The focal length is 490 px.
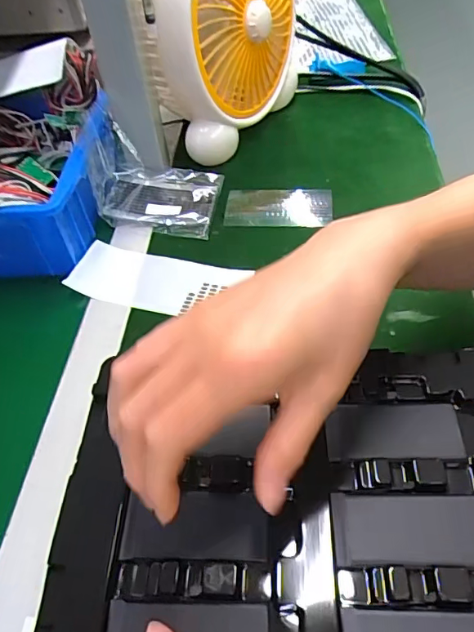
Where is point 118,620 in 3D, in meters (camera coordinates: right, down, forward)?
(-0.058, 0.147, 0.239)

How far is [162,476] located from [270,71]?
517 millimetres

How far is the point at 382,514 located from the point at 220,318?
14.3 cm

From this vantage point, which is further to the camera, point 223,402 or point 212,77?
point 212,77

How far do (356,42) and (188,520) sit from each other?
0.753 m

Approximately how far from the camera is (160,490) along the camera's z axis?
0.678ft

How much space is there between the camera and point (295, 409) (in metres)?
0.212

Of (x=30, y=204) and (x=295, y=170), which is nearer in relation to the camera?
(x=30, y=204)

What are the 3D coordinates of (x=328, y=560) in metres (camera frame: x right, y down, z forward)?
(0.047, 0.125, 0.251)

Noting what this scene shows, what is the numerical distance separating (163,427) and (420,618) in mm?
152

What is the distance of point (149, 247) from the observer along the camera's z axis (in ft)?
1.563

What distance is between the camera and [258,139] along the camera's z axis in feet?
1.886

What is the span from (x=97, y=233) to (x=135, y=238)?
0.124ft

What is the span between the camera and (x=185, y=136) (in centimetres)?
52.6

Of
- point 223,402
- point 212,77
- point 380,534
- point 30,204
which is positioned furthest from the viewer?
point 212,77

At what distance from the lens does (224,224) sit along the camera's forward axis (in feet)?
1.636

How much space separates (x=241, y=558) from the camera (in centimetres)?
25.4

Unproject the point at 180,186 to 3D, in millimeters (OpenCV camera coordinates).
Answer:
(-61, -138, 526)

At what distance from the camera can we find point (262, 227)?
0.491 metres

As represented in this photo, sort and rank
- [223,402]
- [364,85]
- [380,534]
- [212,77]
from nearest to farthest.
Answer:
[223,402] → [380,534] → [212,77] → [364,85]

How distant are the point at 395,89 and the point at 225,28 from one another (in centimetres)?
25.4

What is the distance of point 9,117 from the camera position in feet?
1.579
